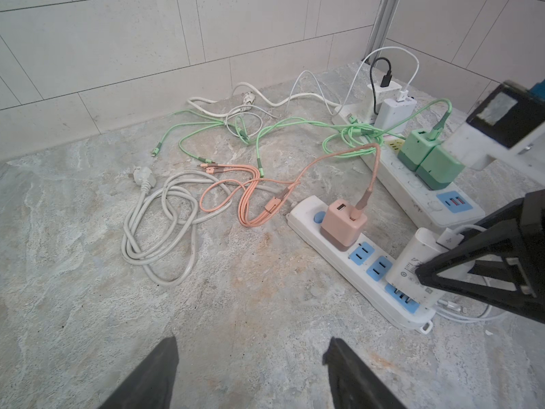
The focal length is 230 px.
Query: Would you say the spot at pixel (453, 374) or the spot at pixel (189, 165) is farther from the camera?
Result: The spot at pixel (189, 165)
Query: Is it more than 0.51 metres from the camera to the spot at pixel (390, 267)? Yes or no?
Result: No
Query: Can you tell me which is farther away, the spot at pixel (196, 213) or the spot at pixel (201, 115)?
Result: The spot at pixel (201, 115)
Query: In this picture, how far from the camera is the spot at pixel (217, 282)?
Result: Roughly 0.277 metres
